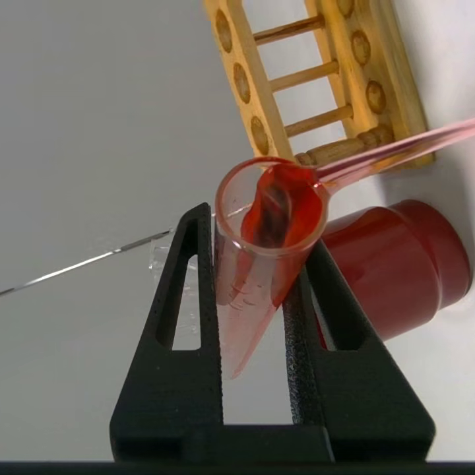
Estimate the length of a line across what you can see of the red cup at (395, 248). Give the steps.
Actual size ≈ 6.9 cm
Endpoints: (373, 208), (433, 314)
Size in the image = √((433 - 373)² + (314 - 208)²) = 122 px
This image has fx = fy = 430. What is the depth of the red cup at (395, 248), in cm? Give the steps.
Distance from the camera = focal length × actual size / size in the image = 430 × 6.9 / 122 = 24.3 cm
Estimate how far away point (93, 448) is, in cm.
44.2
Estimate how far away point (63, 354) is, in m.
0.430
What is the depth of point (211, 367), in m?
0.079
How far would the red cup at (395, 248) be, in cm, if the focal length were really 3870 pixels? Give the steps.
Distance from the camera = focal length × actual size / size in the image = 3870 × 6.9 / 122 = 218.9 cm
